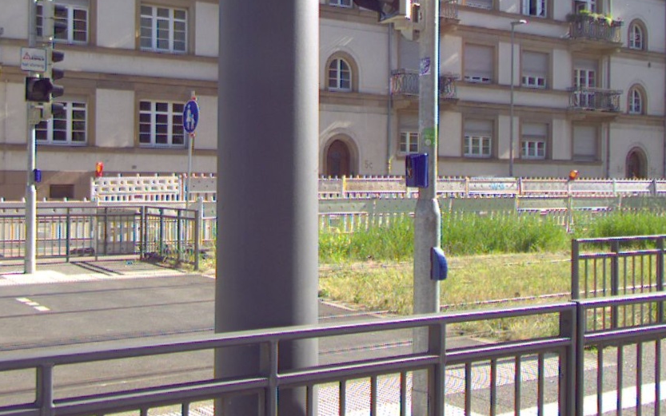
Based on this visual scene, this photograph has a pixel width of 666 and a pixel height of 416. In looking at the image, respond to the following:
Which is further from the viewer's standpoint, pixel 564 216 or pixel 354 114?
pixel 354 114

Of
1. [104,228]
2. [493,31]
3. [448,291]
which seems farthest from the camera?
[493,31]

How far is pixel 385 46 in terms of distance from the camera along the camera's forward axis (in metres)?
32.1

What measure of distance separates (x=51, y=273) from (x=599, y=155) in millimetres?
34382

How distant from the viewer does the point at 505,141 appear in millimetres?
36412

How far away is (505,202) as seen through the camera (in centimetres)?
2017

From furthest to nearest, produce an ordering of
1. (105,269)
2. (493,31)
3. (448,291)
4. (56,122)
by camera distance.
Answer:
(493,31)
(56,122)
(105,269)
(448,291)

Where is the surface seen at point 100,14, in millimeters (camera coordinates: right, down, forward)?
(-7623, -6099, 24894)

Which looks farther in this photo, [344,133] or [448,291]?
[344,133]

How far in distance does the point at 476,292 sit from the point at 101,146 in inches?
710

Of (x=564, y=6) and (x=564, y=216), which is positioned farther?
(x=564, y=6)

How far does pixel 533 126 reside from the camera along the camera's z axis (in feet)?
125

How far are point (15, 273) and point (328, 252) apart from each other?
5.26 meters

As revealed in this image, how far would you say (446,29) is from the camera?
112ft

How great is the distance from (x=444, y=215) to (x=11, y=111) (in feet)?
46.0

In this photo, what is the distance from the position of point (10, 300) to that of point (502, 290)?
6008 mm

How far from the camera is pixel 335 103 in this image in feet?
101

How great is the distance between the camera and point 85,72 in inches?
970

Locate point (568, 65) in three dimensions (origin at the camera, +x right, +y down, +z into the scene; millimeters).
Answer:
(11184, -6609, 39242)

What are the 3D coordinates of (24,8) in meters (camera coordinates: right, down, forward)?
(-9.66, -6.01, 23.49)

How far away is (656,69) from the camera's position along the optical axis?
43.4m

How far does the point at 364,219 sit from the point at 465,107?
61.6ft

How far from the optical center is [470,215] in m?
17.8
